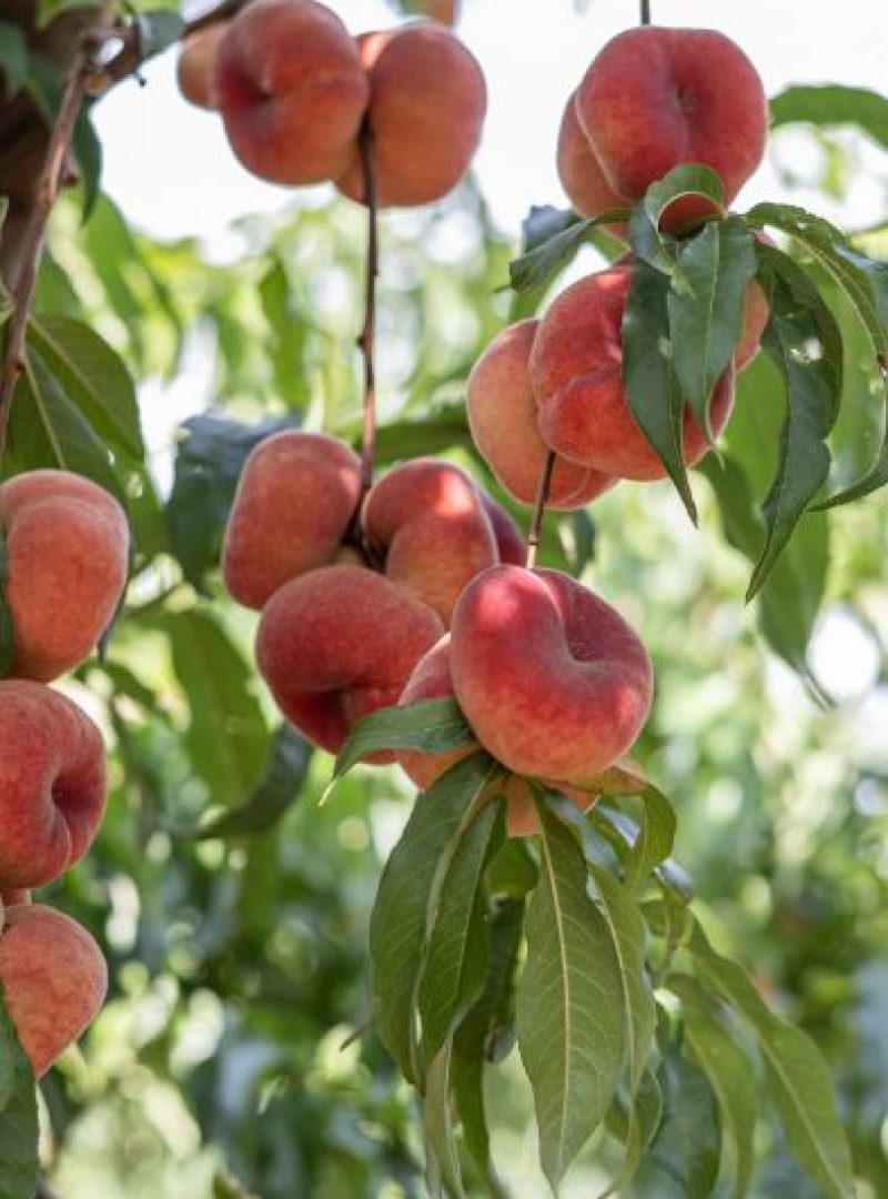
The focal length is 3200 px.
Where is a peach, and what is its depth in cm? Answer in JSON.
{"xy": [546, 674], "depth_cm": 97.9}
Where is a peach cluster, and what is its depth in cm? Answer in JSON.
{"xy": [586, 320], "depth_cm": 102.2}
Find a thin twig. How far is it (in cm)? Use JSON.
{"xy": [540, 509], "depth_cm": 103.9}
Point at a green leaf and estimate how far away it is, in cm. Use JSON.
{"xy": [568, 1003], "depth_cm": 99.7}
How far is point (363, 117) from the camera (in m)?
1.343
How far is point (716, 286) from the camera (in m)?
0.974
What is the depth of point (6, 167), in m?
1.411
